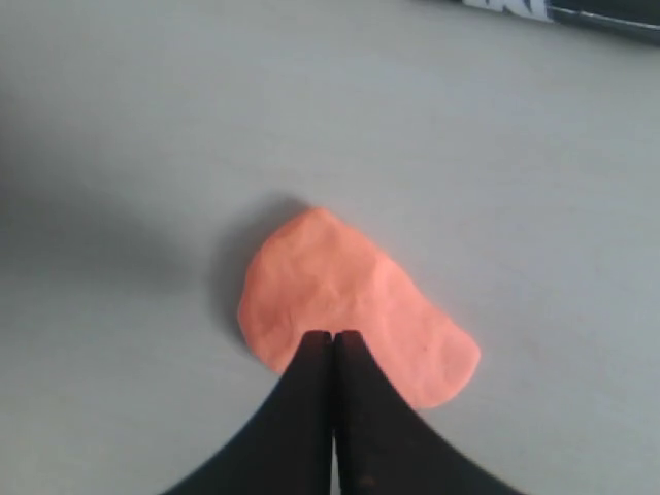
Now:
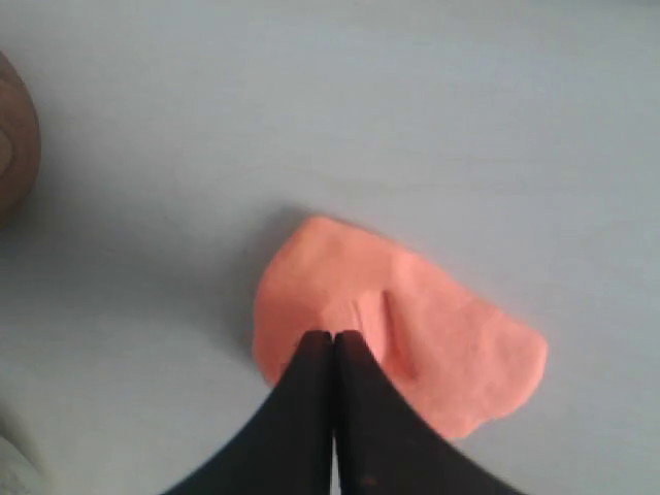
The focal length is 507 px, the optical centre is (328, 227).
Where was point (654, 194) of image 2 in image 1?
[515, 186]
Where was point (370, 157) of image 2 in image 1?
[282, 146]
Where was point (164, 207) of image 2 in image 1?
[85, 186]
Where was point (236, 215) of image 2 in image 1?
[156, 195]
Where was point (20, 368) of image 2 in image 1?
out of view
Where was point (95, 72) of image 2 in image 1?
[19, 54]
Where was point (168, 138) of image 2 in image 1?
[91, 120]
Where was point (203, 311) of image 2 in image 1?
[122, 286]
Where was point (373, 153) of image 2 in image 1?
[285, 142]
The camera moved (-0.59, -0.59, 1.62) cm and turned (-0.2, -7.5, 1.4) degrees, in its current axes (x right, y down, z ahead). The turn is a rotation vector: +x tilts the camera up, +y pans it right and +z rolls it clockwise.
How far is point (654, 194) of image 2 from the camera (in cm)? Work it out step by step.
In image 1: (515, 186)
Lens distortion: small
With the camera's turn undone = (515, 186) rotated by (0.2, 7.5, -1.4) degrees = (594, 176)
Shift in x = 594 - 654 = -60 px
Pixels from centre = 594 - 328 = 266 px
Depth = (focal length * move right - pixels from centre * move ahead) / shift = (507 * (-0.59) - 266 * 1.62) / (-60) = (-299.13 - 430.92) / (-60) = -730.05 / (-60) = 12.2 cm
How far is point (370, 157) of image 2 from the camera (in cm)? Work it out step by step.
In image 1: (282, 146)
Lens distortion: small
With the camera's turn undone = (282, 146) rotated by (0.2, 7.5, -1.4) degrees = (347, 145)
Shift in x = 347 - 370 = -23 px
Pixels from centre = 347 - 328 = 19 px
Depth = (focal length * move right - pixels from centre * move ahead) / shift = (507 * (-0.59) - 19 * 1.62) / (-23) = (-299.13 - 30.78) / (-23) = -329.91 / (-23) = 14.3 cm
